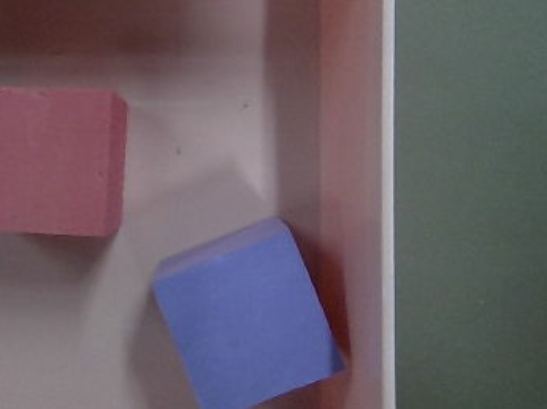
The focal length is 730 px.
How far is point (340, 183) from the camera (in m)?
0.326
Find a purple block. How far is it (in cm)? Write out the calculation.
Position in the image: (238, 300)
Edges: (176, 345), (315, 290)
Span in the image = sqrt((315 - 176)^2 + (345 - 290)^2) = 149 px
Real span: about 6.1 cm
Distance = focal length * real span / span in the image = 730 * 6.1 / 149 = 29.9 cm
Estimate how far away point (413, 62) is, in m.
0.360
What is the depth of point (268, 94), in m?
0.361
